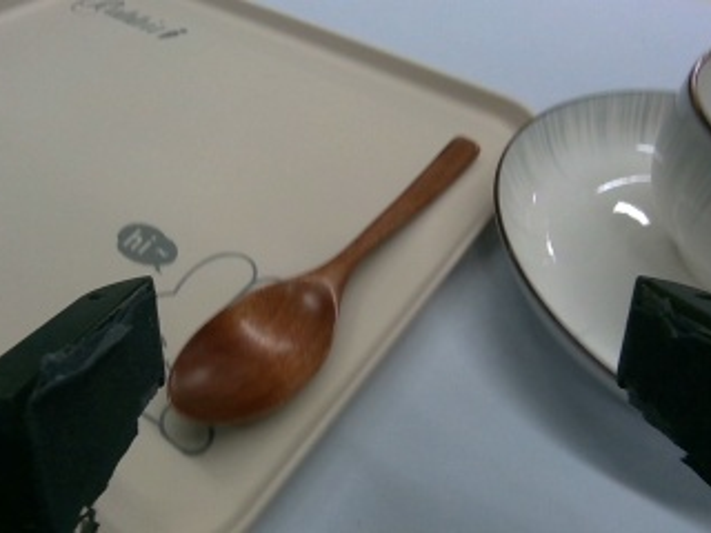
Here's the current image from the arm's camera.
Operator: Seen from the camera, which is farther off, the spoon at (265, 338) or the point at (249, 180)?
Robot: the point at (249, 180)
